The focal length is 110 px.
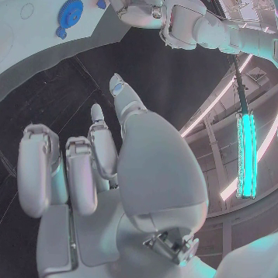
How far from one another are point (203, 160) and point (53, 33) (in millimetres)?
3038

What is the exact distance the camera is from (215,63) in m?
0.961

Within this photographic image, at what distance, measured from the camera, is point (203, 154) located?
8.112 ft

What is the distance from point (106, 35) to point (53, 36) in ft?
1.098

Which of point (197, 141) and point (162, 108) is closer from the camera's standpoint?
point (162, 108)

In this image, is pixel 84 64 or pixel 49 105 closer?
pixel 49 105

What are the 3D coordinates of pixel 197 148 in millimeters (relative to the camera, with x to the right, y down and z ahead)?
(1640, 243, 2708)

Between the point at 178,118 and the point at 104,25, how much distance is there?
1.235 m

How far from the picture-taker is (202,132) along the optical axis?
9.197 ft

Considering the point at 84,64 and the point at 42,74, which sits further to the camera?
the point at 84,64

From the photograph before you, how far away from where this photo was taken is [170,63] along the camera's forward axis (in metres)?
0.922

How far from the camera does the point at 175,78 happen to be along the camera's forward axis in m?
1.022

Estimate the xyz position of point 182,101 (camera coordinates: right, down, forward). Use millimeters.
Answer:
(535, -357, 1197)

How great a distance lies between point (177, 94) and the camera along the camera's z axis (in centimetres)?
113.5

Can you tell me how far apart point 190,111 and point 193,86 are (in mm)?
281

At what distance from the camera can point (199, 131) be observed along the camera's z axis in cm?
291.4

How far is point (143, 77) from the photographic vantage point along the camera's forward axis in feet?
3.185
